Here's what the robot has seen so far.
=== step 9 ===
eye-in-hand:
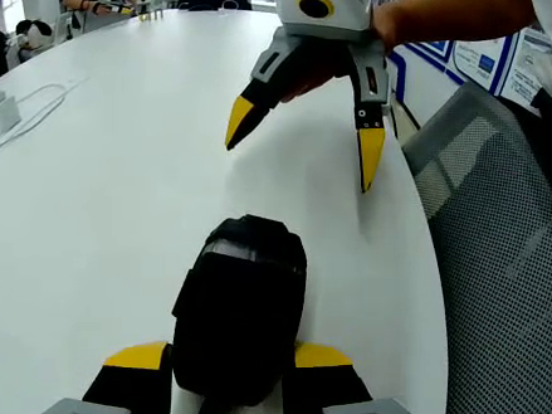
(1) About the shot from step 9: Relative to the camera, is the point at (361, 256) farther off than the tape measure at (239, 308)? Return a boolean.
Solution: true
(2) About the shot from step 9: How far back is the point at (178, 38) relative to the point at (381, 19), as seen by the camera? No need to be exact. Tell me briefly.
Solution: Depth difference is 44 centimetres.
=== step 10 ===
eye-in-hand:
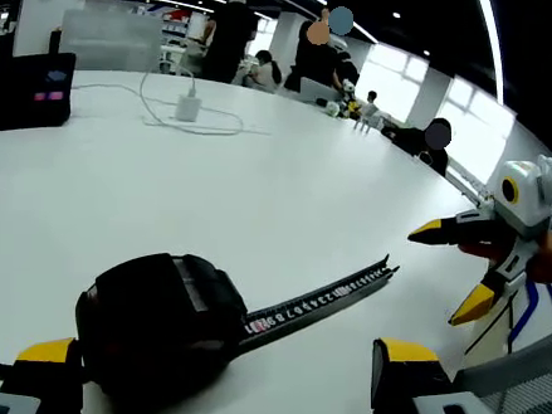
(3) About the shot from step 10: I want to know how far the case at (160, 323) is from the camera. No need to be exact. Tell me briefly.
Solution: Maybe 8 centimetres.
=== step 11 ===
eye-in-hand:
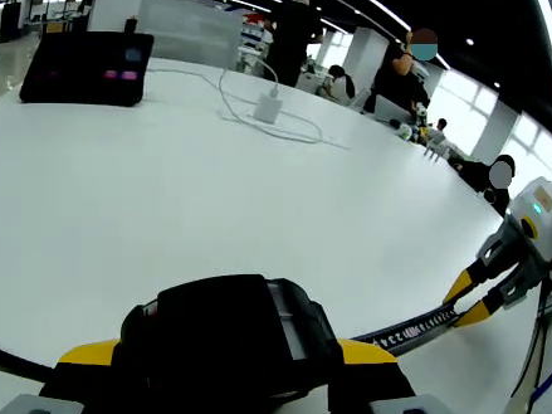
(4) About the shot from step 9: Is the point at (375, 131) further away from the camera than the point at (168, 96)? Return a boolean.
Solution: false
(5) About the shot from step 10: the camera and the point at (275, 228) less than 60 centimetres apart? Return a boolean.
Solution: true
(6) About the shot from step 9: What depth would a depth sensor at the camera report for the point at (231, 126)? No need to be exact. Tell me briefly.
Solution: Somewhere near 23 centimetres.
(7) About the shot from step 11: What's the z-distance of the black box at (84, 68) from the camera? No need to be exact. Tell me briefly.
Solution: 31 centimetres or so.
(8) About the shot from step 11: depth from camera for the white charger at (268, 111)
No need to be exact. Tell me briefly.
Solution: That's 48 centimetres.
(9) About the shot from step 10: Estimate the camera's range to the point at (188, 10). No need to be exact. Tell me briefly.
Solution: Its depth is about 533 centimetres.
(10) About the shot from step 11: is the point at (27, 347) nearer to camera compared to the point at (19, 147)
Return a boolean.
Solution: true
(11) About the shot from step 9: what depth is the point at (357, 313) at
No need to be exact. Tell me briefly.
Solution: 17 centimetres or so.
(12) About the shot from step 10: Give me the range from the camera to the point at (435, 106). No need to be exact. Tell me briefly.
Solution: About 435 centimetres.
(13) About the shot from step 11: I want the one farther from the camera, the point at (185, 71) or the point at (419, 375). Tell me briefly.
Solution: The point at (185, 71) is further away.
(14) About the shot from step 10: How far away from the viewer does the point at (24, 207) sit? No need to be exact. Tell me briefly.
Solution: That's 17 centimetres.
